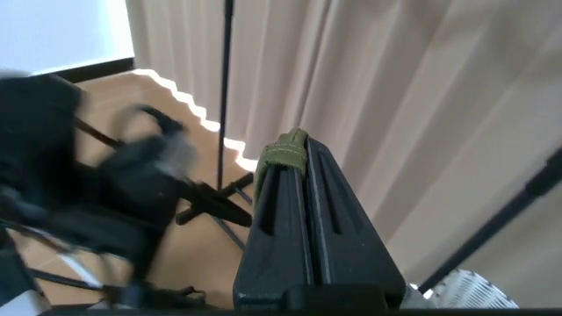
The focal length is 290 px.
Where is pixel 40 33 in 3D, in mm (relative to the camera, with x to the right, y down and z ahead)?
(-1307, -677, 1543)

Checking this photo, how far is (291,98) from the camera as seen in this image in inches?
39.61

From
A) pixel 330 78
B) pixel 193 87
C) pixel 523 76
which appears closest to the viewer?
pixel 523 76

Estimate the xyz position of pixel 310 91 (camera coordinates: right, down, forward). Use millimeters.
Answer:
(103, -216, 940)

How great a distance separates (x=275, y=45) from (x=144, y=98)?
95.7 cm

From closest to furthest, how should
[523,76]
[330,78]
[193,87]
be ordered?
[523,76], [330,78], [193,87]

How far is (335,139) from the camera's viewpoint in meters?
0.982

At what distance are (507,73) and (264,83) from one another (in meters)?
0.694

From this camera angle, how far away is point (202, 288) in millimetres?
890

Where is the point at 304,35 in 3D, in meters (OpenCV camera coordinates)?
(0.076, -0.368, 0.860)

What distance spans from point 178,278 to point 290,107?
2.246ft

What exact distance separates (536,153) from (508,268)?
1.245 feet

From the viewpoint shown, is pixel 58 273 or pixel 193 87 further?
pixel 193 87

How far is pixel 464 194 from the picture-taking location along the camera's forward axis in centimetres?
76.4

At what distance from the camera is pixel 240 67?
1092mm

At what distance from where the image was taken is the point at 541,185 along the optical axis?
1.282ft

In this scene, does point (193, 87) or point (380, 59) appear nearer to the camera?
point (380, 59)

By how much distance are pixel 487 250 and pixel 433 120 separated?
41.6 cm

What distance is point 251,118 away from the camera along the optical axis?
46.66 inches

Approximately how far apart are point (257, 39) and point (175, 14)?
0.429m

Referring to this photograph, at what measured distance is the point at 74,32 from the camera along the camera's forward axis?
1609 millimetres

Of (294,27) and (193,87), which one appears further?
(193,87)

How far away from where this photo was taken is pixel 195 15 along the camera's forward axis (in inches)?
43.18
